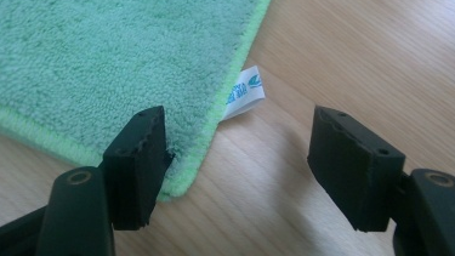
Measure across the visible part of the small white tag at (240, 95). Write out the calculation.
Physical size: about 1.4 cm
Edge pixels: (235, 83), (247, 111)
Size in the image = sqrt((247 - 235)^2 + (111 - 83)^2) = 30 px
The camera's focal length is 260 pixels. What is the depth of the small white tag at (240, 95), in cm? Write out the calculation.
Distance from the camera = focal length * physical size / size in the image = 260 * 1.4 / 30 = 12.1 cm
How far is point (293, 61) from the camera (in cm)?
13.0
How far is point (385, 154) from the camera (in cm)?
6.4
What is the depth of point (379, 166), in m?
0.064
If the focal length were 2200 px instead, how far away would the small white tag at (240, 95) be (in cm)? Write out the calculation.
Distance from the camera = focal length * physical size / size in the image = 2200 * 1.4 / 30 = 102.7 cm
